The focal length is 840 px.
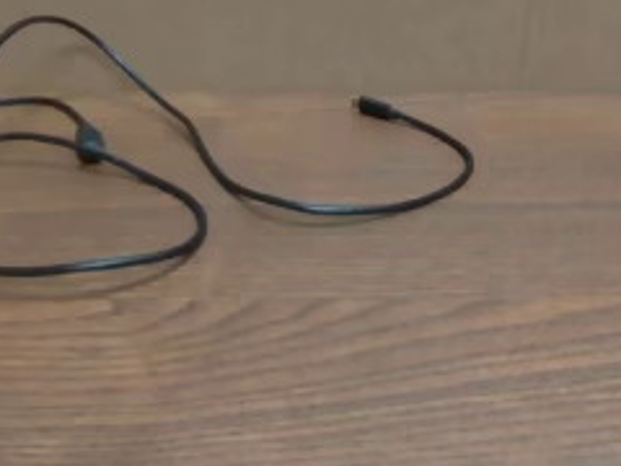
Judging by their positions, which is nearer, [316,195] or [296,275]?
[296,275]

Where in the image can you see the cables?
(89, 148)

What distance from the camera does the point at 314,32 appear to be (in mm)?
598

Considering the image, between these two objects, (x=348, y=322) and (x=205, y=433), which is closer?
(x=205, y=433)

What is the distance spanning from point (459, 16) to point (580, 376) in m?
0.320

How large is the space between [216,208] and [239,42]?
0.174 m

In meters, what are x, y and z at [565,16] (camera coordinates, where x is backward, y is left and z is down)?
(-0.593, -0.183, -0.155)

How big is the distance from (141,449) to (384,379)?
10.3 cm

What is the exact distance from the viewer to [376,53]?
0.606m

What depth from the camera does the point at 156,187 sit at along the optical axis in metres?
0.499

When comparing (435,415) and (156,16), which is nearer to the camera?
(435,415)

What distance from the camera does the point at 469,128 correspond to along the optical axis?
0.564 m

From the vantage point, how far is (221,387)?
35.4cm

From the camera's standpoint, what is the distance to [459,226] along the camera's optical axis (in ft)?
1.512

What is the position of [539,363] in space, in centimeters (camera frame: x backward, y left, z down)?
(-36.5, -9.9, 5.7)

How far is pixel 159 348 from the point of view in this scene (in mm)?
375

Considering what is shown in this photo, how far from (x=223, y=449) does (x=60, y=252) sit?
0.551ft

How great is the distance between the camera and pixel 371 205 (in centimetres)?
48.0
